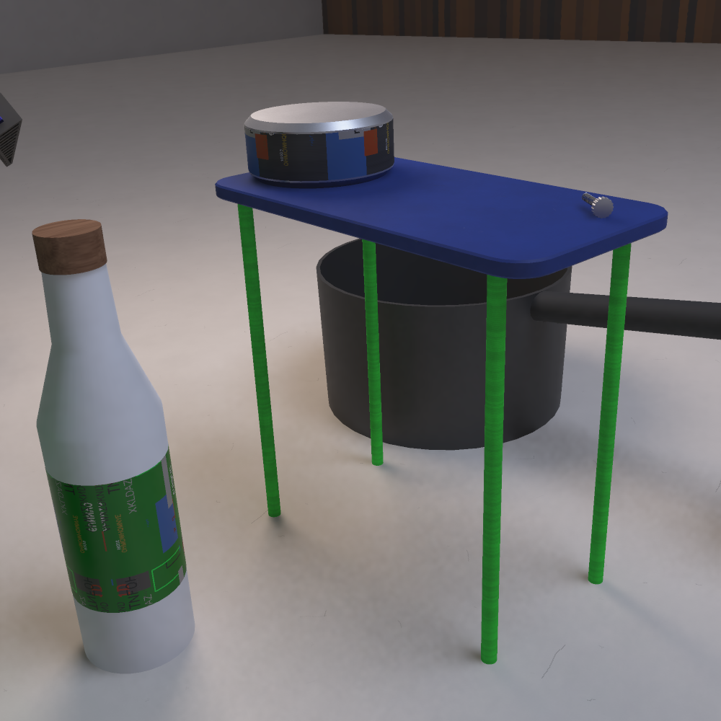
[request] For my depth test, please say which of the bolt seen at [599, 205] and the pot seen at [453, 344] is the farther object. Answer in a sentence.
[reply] It would be the pot.
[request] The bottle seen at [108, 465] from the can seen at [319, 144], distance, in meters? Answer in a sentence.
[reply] It's about 0.199 m.
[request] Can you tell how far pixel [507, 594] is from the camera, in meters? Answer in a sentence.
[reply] Its depth is about 0.513 m.
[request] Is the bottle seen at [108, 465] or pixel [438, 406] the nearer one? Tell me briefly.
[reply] the bottle seen at [108, 465]
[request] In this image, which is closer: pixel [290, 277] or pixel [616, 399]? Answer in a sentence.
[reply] Pixel [616, 399] is closer to the camera.
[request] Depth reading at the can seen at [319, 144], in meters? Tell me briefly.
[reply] About 0.476 m.
